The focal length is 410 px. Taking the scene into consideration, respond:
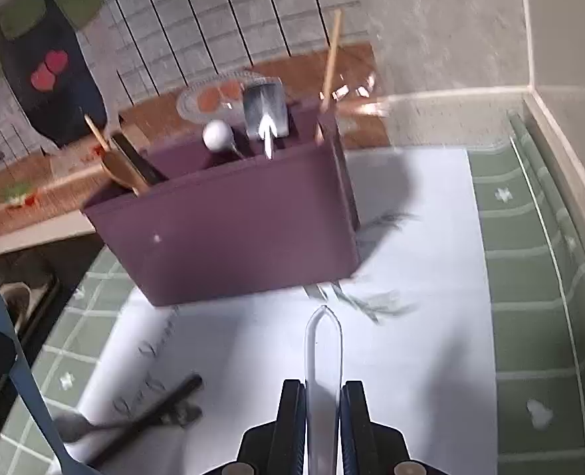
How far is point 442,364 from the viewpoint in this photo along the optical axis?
212 millimetres

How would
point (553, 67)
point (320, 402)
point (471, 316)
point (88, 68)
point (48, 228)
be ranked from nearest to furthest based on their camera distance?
point (320, 402) < point (471, 316) < point (553, 67) < point (88, 68) < point (48, 228)

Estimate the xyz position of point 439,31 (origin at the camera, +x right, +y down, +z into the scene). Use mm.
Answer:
(128, -192, 323)

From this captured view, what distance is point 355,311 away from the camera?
10.32 inches

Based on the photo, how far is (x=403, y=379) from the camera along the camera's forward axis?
214mm

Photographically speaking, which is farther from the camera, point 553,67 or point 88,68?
point 88,68

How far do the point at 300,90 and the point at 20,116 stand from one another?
426 millimetres

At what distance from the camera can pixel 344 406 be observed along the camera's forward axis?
4.05 inches

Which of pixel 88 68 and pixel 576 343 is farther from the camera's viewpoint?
pixel 88 68

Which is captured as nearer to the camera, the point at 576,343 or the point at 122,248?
the point at 576,343

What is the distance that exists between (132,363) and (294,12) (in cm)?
33.8

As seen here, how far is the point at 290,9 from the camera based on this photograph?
1.129ft

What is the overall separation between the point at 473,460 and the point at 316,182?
176mm

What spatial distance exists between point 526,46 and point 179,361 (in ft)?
1.311

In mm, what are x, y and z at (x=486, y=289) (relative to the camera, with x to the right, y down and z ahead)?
(124, 32, 240)

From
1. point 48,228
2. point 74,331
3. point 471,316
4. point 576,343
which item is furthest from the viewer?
point 48,228

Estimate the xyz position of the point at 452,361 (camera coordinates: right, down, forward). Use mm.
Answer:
(90, 69, 211)

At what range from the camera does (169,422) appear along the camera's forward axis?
23.9 centimetres

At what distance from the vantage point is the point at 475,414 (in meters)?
0.182

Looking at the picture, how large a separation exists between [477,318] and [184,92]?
375 mm

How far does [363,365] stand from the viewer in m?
0.229

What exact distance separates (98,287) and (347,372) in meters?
0.278

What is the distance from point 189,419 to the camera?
0.238 meters
